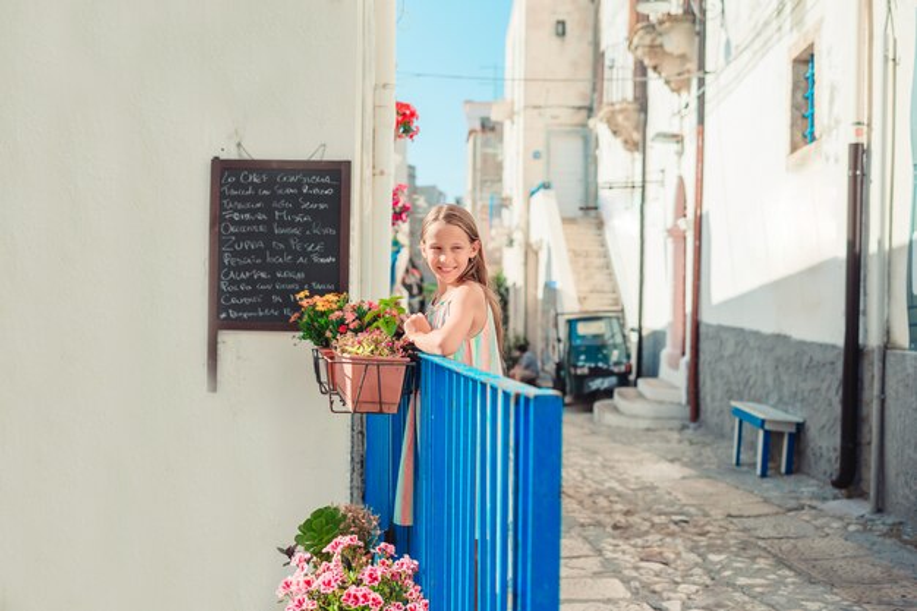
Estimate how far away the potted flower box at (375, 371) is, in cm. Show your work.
Endpoints: (372, 329), (372, 413)
Physical size ≈ 28.5 cm
Size in the image = 413 - 329 = 84 px
Focal length ≈ 930 px
Distance = focal length * physical size / size in the image = 930 * 28.5 / 84 = 315.5 cm
